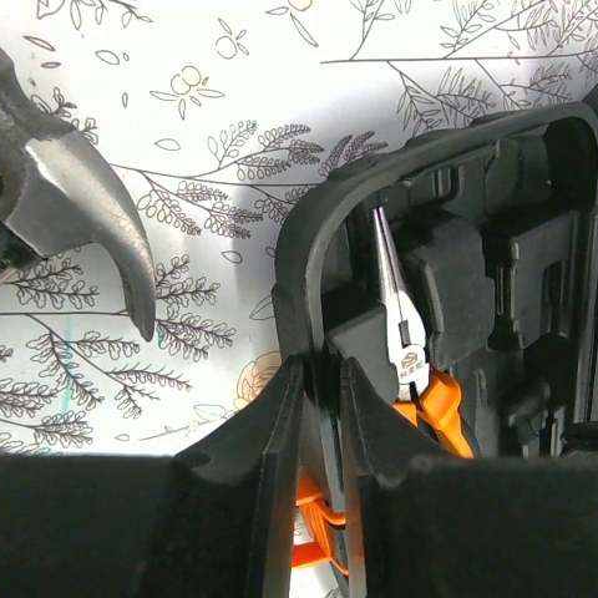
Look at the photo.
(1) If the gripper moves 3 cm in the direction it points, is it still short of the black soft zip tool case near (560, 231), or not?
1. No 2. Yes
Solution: 2. Yes
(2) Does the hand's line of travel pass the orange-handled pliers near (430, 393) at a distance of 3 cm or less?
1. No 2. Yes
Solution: 1. No
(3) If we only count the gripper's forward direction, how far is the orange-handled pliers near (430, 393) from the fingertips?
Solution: 0.7 cm
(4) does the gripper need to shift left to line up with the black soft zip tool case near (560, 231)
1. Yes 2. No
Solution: 2. No
